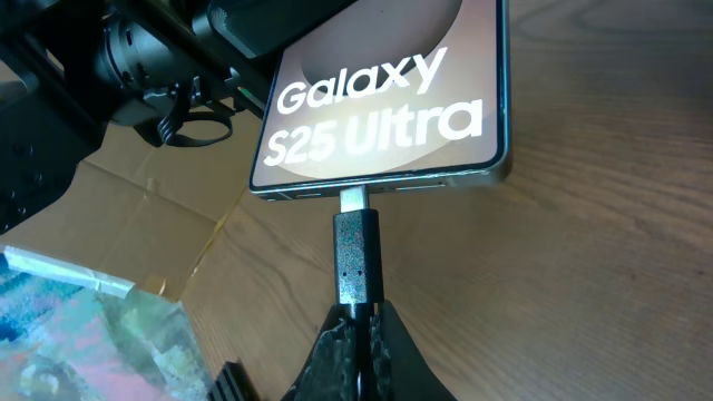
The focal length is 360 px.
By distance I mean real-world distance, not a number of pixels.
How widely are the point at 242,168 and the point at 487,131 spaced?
2.799 ft

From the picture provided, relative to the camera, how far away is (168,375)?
893mm

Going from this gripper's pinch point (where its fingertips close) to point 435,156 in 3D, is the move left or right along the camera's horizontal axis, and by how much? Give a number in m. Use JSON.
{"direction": "right", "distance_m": 0.019}

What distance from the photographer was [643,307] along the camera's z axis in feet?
0.865

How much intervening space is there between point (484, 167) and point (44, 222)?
869 mm

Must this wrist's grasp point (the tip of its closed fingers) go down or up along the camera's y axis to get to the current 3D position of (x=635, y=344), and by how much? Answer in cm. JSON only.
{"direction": "down", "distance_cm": 7.0}

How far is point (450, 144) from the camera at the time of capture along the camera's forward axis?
0.274ft

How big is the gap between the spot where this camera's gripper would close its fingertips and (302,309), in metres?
0.457

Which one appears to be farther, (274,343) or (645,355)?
(274,343)

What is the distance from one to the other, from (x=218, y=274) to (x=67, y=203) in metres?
0.318

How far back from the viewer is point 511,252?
35.2 cm

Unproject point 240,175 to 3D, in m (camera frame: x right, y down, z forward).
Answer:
(-0.274, -0.057, 0.876)

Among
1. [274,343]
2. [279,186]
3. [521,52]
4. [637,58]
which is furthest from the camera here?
[274,343]

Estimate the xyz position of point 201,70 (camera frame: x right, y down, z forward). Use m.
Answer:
(-0.065, -0.055, 0.154)

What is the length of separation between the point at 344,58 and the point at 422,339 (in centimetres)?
33.2

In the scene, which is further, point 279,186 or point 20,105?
point 20,105

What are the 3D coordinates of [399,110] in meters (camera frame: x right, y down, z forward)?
(0.012, -0.023, 0.094)

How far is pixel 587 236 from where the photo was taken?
312mm

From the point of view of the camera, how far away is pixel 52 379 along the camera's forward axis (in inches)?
30.01

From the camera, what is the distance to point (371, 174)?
92 millimetres

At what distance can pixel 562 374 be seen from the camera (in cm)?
27.8

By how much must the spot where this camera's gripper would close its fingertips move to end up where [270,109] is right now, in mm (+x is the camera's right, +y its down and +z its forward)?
(-28, -65, 28)

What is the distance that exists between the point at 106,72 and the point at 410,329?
0.347 meters

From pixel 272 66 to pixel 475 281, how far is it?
0.998 ft

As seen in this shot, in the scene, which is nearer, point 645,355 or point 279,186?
point 279,186

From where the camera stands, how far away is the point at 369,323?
80 mm

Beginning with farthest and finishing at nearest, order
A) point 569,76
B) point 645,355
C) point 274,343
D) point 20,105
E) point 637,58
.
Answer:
point 274,343 > point 569,76 > point 637,58 > point 645,355 > point 20,105
